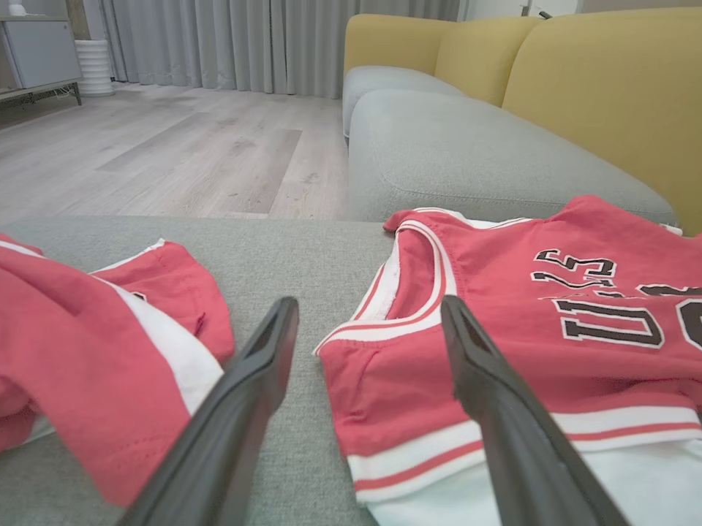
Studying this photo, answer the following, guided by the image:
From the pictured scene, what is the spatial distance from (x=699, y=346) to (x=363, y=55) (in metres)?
2.831

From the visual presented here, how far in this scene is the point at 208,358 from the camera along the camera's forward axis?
0.525 feet

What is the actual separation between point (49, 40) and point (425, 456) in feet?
9.348

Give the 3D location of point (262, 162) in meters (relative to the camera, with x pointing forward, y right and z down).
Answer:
(1.616, -0.386, -0.444)

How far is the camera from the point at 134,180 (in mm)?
1347

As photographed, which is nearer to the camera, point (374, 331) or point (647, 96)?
point (374, 331)

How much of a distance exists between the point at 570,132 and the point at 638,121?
24.4 cm

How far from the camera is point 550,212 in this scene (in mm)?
558

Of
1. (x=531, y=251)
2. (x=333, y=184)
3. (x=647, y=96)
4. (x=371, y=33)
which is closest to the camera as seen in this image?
(x=531, y=251)

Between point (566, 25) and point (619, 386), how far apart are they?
4.382ft

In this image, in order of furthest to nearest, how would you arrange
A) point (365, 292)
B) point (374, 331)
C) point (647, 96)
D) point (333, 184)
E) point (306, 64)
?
point (306, 64)
point (333, 184)
point (647, 96)
point (365, 292)
point (374, 331)

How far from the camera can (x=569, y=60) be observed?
3.348ft

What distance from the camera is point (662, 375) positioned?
0.155 metres

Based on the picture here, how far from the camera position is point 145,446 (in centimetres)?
11.6

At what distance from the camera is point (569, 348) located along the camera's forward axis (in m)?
0.163

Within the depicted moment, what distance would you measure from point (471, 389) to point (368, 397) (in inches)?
3.12

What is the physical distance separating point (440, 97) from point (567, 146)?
57.3 centimetres

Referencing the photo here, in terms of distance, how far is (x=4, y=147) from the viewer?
5.157ft

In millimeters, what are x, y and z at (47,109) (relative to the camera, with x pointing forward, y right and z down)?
(2184, -1818, -921)

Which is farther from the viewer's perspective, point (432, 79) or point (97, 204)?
point (432, 79)

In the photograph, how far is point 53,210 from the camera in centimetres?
111.5

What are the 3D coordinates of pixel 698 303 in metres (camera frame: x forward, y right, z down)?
(0.203, 0.215, 0.025)

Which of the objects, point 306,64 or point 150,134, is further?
point 306,64
